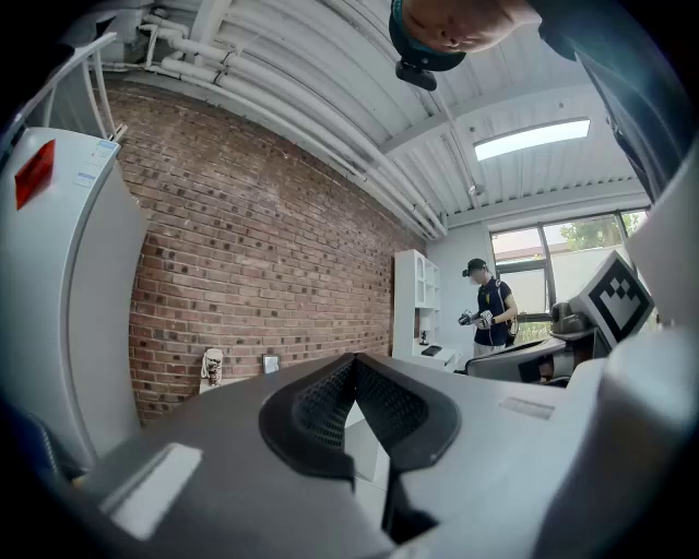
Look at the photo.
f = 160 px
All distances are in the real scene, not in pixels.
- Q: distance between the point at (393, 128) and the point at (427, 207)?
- 3.4 feet
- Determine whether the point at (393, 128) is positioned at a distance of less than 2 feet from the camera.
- nope
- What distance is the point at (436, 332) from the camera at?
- 7.5 feet
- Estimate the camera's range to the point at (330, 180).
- 4.6 feet
